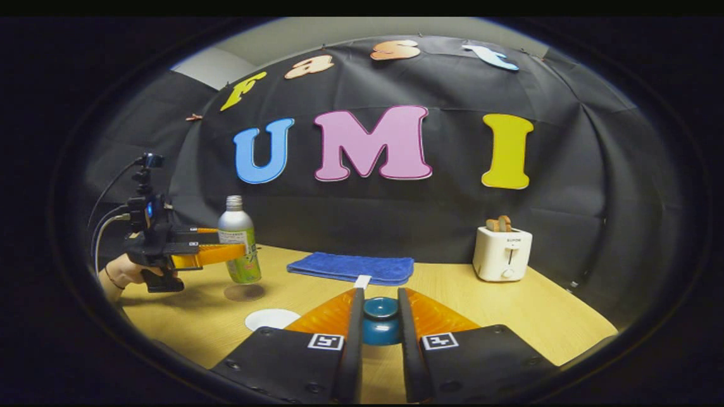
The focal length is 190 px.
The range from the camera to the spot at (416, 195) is fifty-one centimetres.
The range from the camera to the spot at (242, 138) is sixty-four centimetres.
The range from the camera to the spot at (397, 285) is thirty-nine centimetres.
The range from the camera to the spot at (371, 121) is fifty centimetres.
